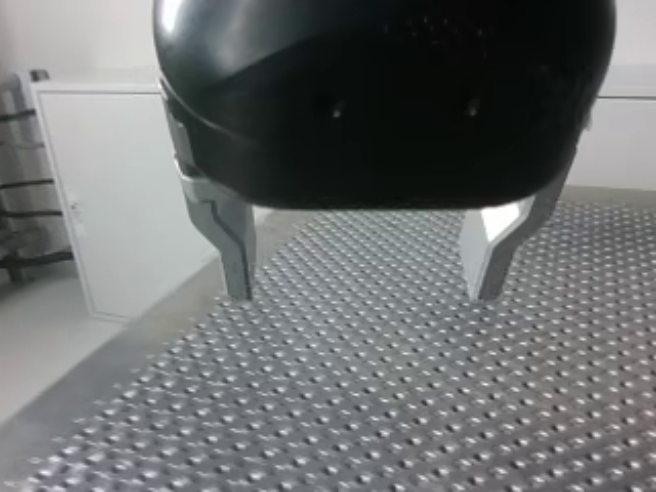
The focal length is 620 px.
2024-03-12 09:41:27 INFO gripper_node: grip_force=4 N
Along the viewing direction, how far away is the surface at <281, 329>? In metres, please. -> 0.507 meters.
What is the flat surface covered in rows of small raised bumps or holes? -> It looks like a textured metal tabletop.
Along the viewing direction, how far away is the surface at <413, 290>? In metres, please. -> 0.560 meters.
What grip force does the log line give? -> The log line gives a grip force of 4 N.
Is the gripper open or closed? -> It is open.
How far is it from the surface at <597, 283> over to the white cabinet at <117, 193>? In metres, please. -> 1.438 meters.
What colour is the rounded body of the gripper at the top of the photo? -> The rounded body of the gripper is black.
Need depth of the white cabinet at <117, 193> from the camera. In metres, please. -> 1.722 meters.
